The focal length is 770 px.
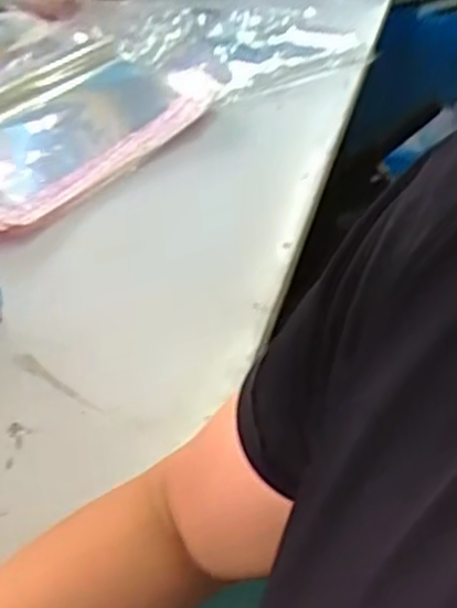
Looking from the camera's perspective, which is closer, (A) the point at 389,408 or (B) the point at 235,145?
(A) the point at 389,408

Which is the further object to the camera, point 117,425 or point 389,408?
point 117,425

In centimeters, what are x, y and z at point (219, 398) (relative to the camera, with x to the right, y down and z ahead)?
(-0.7, 7.6, 61.3)

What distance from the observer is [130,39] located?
100.5 cm

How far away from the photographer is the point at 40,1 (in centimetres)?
104.7

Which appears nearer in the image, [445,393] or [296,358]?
[445,393]

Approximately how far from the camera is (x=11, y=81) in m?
0.915

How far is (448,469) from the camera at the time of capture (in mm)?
246

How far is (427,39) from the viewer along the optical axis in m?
1.731

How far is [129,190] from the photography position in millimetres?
798

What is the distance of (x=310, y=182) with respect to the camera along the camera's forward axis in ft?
2.748

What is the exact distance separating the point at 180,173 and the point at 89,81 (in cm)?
17.2

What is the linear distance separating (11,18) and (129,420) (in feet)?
2.164

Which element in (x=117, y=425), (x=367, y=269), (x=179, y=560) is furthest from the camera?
(x=117, y=425)

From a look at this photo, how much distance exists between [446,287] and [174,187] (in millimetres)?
579

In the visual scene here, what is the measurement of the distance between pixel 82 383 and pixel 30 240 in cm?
17.2

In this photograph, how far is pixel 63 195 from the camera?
763mm

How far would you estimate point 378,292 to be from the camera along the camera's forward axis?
0.289 m

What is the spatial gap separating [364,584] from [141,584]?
0.186 meters

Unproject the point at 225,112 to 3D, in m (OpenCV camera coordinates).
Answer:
(-0.006, -0.204, 0.901)

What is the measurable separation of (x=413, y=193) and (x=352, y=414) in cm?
8.1

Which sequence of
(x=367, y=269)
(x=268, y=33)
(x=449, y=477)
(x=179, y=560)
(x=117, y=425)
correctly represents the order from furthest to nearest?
(x=268, y=33), (x=117, y=425), (x=179, y=560), (x=367, y=269), (x=449, y=477)

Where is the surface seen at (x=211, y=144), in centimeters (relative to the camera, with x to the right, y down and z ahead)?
(-2.1, -16.5, 86.5)
